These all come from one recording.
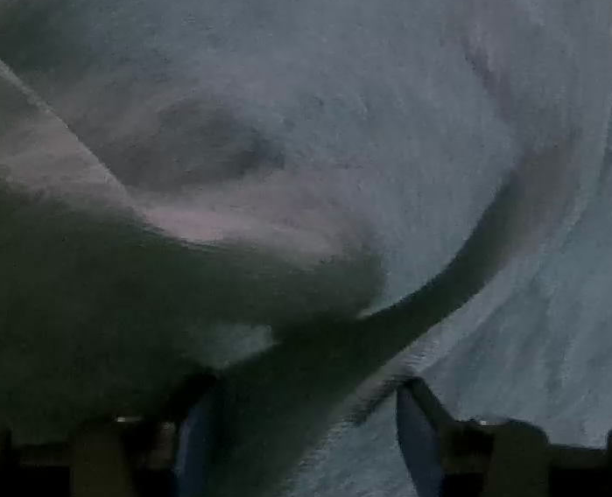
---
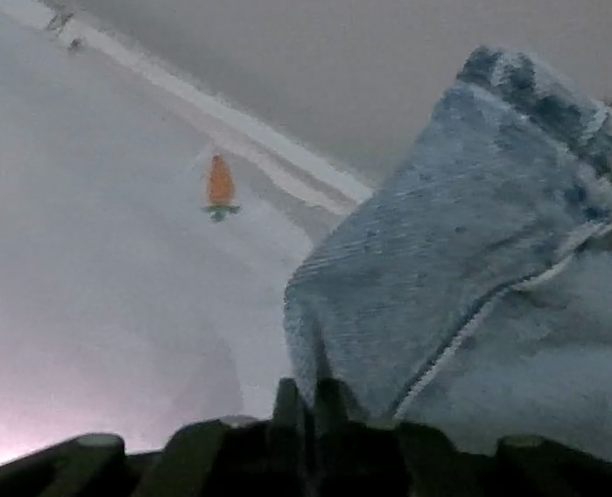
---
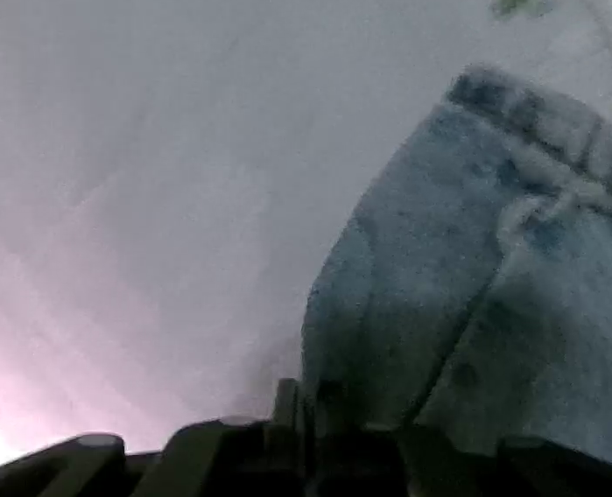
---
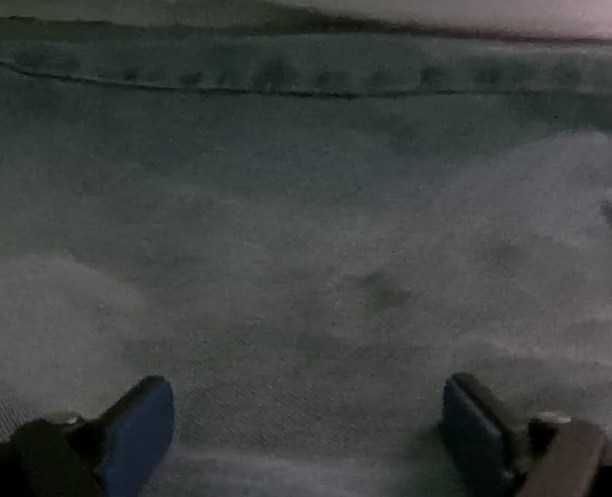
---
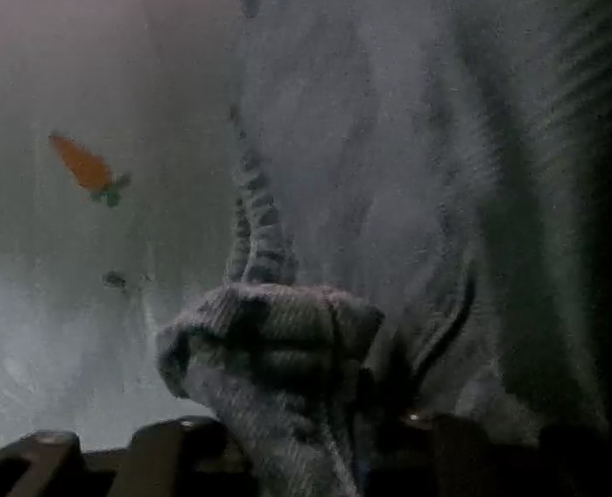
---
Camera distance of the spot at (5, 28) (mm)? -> 361 millimeters from the camera.
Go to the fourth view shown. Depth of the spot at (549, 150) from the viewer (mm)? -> Close to 248 millimeters.
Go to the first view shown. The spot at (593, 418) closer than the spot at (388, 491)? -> No.
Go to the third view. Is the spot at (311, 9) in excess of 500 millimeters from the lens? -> No.
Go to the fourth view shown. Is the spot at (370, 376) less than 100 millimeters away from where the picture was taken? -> No.
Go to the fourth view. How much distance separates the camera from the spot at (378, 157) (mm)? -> 253 millimeters.
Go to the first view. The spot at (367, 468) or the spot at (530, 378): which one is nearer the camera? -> the spot at (367, 468)
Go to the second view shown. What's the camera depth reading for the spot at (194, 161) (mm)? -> The camera is 701 millimeters from the spot at (194, 161).
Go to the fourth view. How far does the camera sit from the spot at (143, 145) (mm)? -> The depth is 263 millimeters.
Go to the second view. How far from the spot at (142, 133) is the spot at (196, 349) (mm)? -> Around 239 millimeters.
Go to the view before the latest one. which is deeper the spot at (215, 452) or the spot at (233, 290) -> My answer is the spot at (233, 290).
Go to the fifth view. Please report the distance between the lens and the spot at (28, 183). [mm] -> Roughly 447 millimeters.
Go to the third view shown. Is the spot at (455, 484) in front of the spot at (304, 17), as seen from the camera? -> Yes.
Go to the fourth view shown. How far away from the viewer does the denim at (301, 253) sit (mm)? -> Its depth is about 214 millimeters.
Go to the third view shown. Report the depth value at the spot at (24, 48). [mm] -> About 250 millimeters from the camera.
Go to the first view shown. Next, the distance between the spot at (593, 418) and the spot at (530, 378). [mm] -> I get 28 millimeters.
